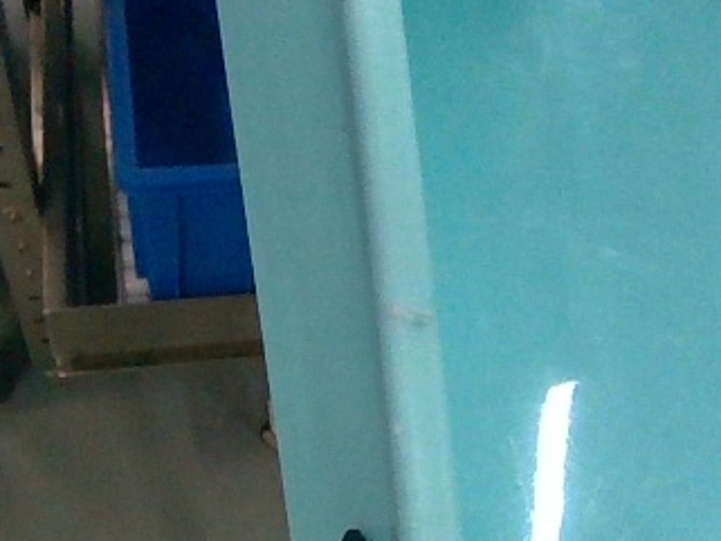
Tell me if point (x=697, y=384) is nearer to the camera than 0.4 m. yes
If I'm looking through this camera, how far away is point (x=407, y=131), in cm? 6 cm
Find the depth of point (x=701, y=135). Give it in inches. 8 in
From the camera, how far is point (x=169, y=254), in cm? 81 cm
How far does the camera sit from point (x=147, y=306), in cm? 85 cm
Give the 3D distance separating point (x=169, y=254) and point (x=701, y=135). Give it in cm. 66 cm
